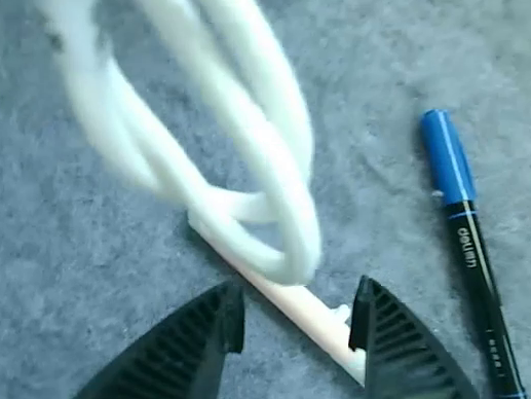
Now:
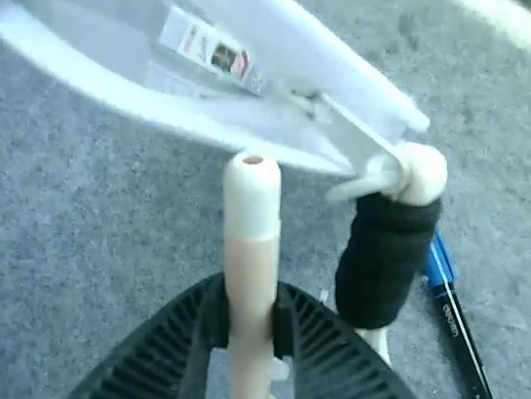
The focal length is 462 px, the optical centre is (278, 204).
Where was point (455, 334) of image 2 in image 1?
[471, 264]
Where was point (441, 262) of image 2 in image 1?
[461, 175]
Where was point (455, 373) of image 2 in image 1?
[465, 311]
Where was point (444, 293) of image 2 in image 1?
[461, 214]
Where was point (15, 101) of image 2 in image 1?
out of view
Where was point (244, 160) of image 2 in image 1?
moved
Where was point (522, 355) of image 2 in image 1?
out of view
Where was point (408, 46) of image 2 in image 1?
out of view
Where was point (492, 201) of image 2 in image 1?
[529, 104]
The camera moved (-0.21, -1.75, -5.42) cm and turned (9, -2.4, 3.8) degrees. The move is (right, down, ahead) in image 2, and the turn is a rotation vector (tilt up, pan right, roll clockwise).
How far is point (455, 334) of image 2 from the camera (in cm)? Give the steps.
Same point in image 1: (471, 264)
Lens distortion: small
With the camera's turn undone = (471, 264) rotated by (-9, 2.4, -3.8) degrees = (507, 327)
Parallax in x = 507 - 455 = 52 px
Pixels from centre = 507 - 278 = 229 px
Depth = (focal length * move right - pixels from centre * move ahead) / parallax = (462 * (-0.21) - 229 * (-5.42)) / 52 = (-97.02 - (-1241.18)) / 52 = 1144.16 / 52 = 22.0 cm
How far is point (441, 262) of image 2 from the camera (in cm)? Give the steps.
Same point in image 1: (461, 175)
Lens distortion: small
With the camera's turn undone = (461, 175) rotated by (-9, 2.4, -3.8) degrees = (484, 235)
Parallax in x = 484 - 441 = 43 px
Pixels from centre = 484 - 278 = 206 px
Depth = (focal length * move right - pixels from centre * move ahead) / parallax = (462 * (-0.21) - 206 * (-5.42)) / 43 = (-97.02 - (-1116.52)) / 43 = 1019.5 / 43 = 23.7 cm
